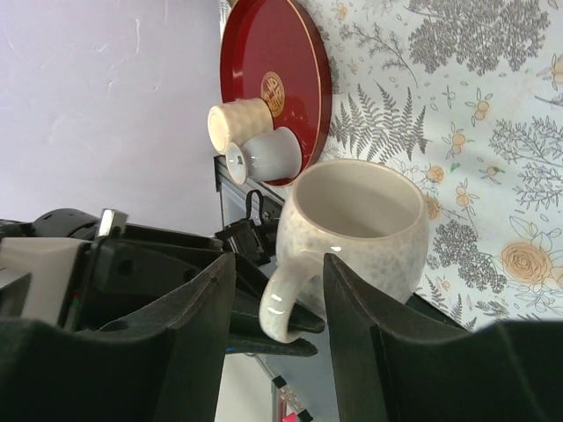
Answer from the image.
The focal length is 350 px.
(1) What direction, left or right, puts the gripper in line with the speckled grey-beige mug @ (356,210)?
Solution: right
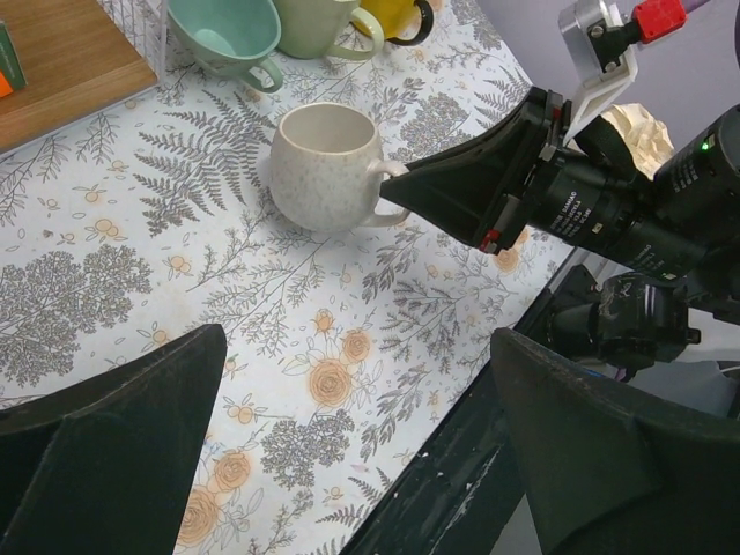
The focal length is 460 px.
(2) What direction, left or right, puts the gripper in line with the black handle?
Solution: right
